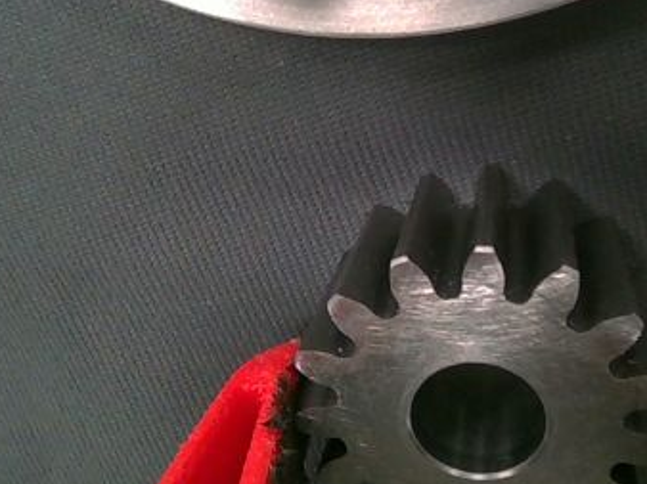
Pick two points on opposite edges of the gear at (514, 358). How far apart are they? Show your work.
Actual span ≈ 3.9 cm
Edges: (308, 432), (638, 314)
Span in the image = √((638 − 308)² + (432 − 314)²) = 350 px
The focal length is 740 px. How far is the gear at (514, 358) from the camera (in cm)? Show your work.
Depth = focal length × actual span / span in the image = 740 × 3.9 / 350 = 8.2 cm
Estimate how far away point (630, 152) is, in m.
0.090
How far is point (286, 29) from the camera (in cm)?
8.5
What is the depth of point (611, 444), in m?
0.080
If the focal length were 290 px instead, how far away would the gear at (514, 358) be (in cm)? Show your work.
Depth = focal length × actual span / span in the image = 290 × 3.9 / 350 = 3.2 cm
